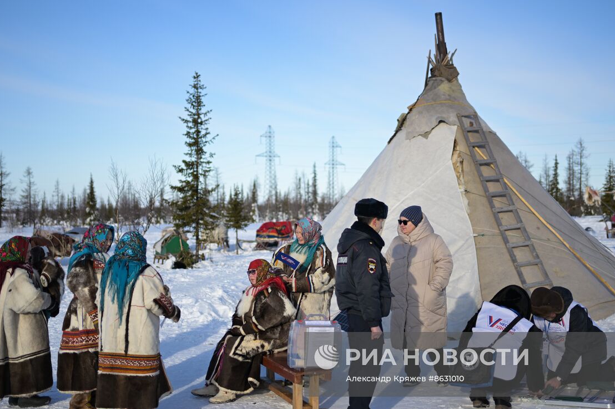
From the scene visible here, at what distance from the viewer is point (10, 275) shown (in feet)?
15.6

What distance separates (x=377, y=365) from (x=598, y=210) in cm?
4907

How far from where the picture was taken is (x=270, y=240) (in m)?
28.9

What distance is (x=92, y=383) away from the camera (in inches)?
183

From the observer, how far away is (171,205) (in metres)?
24.9

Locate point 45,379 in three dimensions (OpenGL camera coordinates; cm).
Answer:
(-240, -161, -491)

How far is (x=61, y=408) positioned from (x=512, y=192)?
285 inches

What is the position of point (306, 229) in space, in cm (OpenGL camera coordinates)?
(-1, -26, -556)

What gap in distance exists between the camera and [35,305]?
4761mm

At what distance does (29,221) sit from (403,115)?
53609mm

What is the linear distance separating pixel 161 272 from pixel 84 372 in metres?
10.1

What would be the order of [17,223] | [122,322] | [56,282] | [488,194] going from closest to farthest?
1. [122,322]
2. [56,282]
3. [488,194]
4. [17,223]

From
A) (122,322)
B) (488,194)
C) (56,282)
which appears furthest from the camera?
(488,194)

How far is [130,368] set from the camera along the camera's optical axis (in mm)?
4214

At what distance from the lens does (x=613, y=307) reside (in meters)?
8.23

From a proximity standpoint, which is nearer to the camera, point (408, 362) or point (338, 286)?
point (338, 286)

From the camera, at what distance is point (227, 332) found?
202 inches

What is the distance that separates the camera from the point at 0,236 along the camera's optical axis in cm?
3603

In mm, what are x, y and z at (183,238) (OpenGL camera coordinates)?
(-5045, -1365, -21695)

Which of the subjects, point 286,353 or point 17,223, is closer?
point 286,353

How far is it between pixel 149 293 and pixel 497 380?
10.0ft

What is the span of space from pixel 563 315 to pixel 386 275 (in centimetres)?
163

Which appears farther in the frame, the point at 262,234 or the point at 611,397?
the point at 262,234
